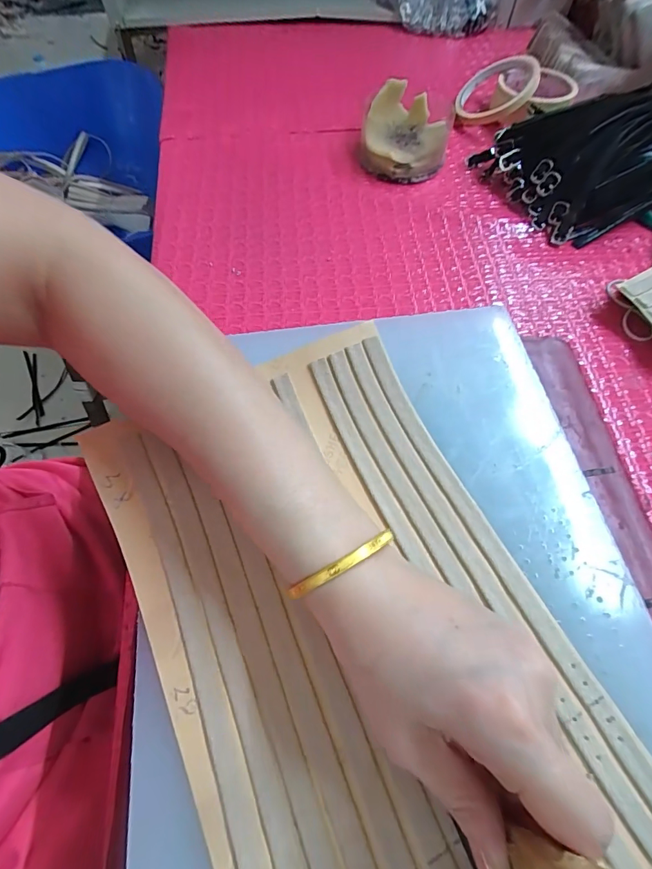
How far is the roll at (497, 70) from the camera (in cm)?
46.7
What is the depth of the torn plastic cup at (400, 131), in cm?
43.2
